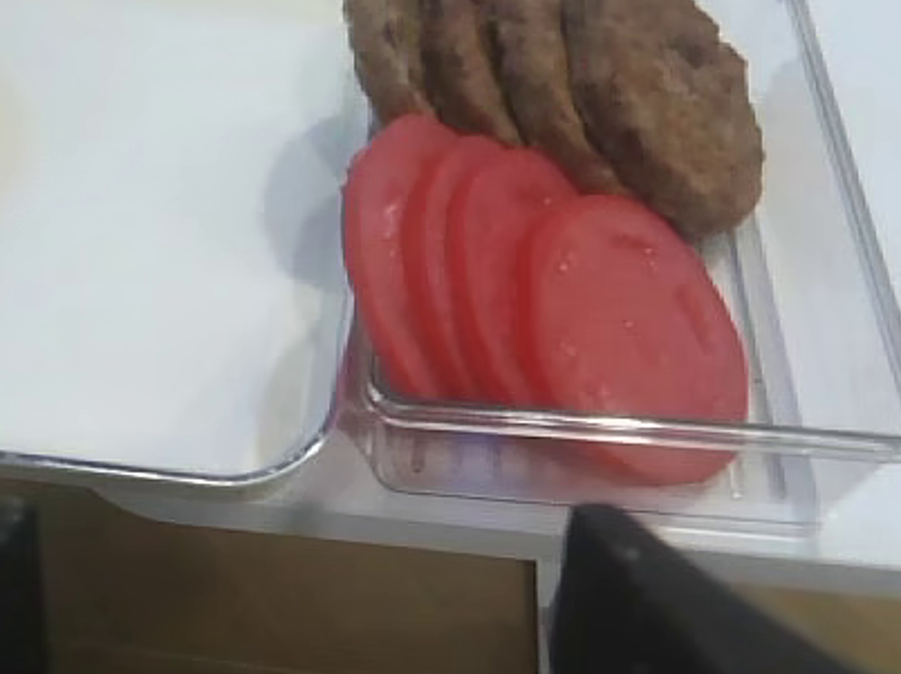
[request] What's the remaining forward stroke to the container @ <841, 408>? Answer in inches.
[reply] 7.1 inches
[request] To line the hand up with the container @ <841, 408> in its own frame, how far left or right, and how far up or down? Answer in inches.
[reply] 6.0 inches to the right; 2.4 inches down
